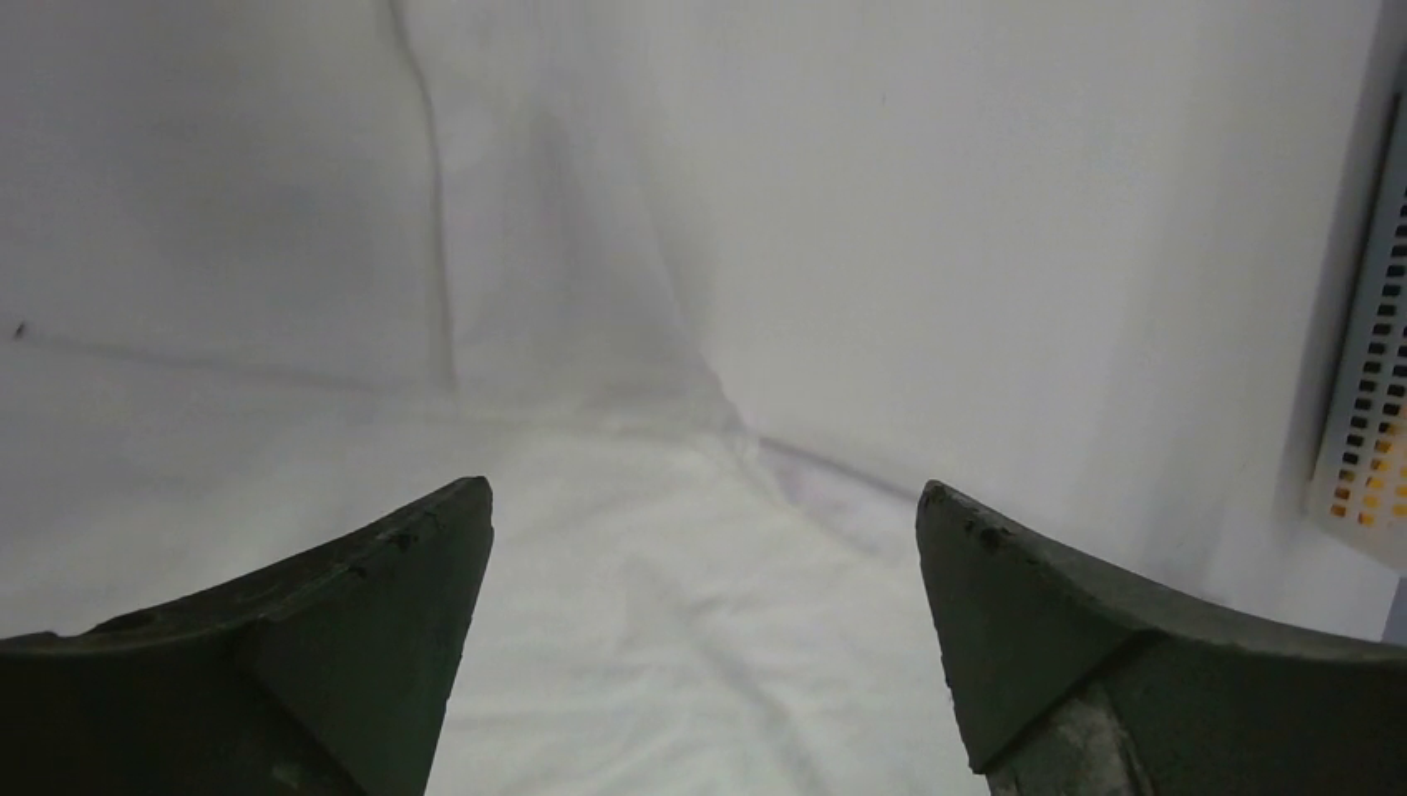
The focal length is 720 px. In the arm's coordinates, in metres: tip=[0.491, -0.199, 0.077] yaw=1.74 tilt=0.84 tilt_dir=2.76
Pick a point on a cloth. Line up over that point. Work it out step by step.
Cloth: pixel (697, 630)
Going straight down, the gripper lands at: (593, 438)
Error right in the image ≈ 0.034 m
Error up in the image ≈ -0.069 m
Image right, in the arm's axes = (cos(yaw), sin(yaw)) = (cos(1.74), sin(1.74)) = (-0.168, 0.986)
Image up, in the arm's axes = (-sin(yaw), cos(yaw)) = (-0.986, -0.168)
Move = error right * image right + error up * image up = 0.034 * (-0.168, 0.986) + (-0.069) * (-0.986, -0.168) = (0.062, 0.045) m
New position = tip + move = (0.491, -0.199) + (0.062, 0.045) = (0.553, -0.154) m
Distance to move = sqrt(0.062^2 + 0.045^2) = 0.077 m
Lined up to begin with (within 0.02 m)? 0.077 >= 0.02, so no
